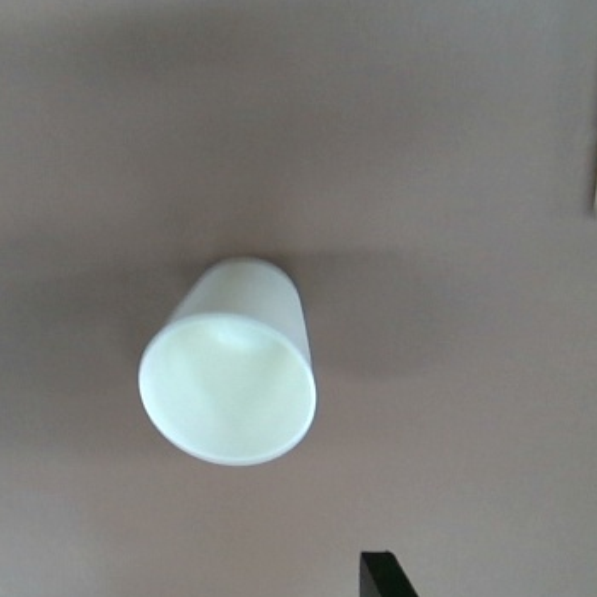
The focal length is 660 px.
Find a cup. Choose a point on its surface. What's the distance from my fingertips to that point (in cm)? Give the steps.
Where the fingertips would meet: pixel (165, 563), depth: about 16.4 cm
Cup: pixel (210, 396), depth: about 31.0 cm
Forward = object depth - fingertip depth = 31.0 - 16.4 = 14.6 cm
Right of the fingertips: about 1.2 cm
Down from the fingertips: about -2.5 cm
Straight-line distance = sqrt(forward^2 + right^2 + down^2) = sqrt(14.6^2 + 1.2^2 + (-2.5)^2) = 14.9 cm
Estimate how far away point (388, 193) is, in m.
0.306
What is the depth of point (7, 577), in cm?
48.8
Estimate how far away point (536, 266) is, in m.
0.312
